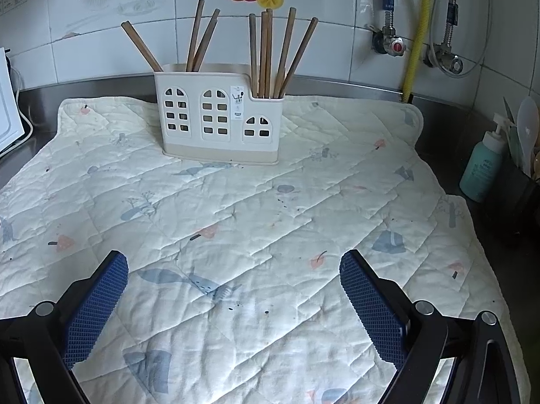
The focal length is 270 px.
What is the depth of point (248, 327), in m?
0.202
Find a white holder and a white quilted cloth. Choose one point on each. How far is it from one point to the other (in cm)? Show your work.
White holder: at (211, 118), depth: about 38.7 cm
White quilted cloth: at (233, 339), depth: about 19.3 cm
Difference in the image plane: about 22.2 cm
Depth difference = 38.7 - 19.3 = 19.4 cm
Distance = sqrt(difference in the image plane^2 + depth difference^2) = sqrt(22.2^2 + 19.4^2) = 29.5 cm
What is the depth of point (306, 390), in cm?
15.0
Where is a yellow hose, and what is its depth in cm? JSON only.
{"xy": [420, 32], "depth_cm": 34.5}
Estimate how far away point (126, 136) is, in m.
0.506
